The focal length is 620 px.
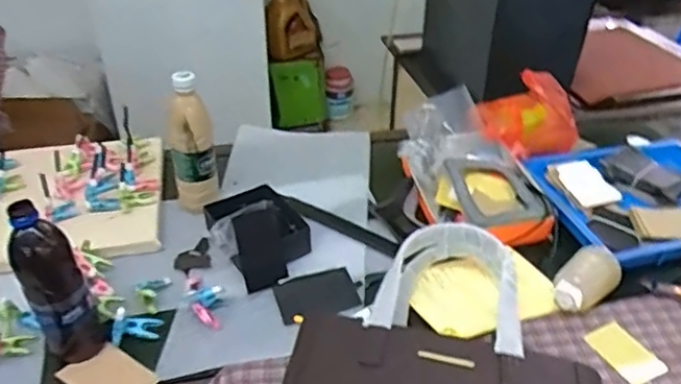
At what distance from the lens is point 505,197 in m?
1.018

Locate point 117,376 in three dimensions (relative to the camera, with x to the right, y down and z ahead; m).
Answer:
(-0.269, 0.222, 0.769)

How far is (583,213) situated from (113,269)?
0.736 meters

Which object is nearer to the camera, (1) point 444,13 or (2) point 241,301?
(2) point 241,301

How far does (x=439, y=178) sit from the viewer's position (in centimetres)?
104.8

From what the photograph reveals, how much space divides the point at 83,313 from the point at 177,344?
0.119 meters

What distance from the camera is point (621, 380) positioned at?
0.713 meters

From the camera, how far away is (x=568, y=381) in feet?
2.100

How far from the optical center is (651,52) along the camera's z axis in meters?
1.577

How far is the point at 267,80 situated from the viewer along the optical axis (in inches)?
98.93

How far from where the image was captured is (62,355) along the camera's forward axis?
775 millimetres

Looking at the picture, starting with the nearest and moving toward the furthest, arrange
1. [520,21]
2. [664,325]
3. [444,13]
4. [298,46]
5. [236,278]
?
[664,325]
[236,278]
[520,21]
[444,13]
[298,46]

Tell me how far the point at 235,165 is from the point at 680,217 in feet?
2.481

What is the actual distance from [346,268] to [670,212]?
0.530 m

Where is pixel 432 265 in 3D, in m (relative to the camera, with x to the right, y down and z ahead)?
(0.133, 0.106, 0.890)

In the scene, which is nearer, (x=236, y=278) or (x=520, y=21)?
(x=236, y=278)

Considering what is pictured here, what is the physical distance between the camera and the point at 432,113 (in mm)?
1120

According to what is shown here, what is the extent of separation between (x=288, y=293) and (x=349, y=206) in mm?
234

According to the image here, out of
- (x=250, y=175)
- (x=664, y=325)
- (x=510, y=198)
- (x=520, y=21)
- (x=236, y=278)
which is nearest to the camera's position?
(x=664, y=325)

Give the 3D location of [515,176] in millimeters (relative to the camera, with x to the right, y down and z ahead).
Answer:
(297, -26, 1038)

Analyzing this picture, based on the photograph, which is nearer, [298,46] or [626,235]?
[626,235]

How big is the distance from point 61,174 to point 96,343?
1.125 ft

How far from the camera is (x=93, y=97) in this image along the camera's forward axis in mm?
2240
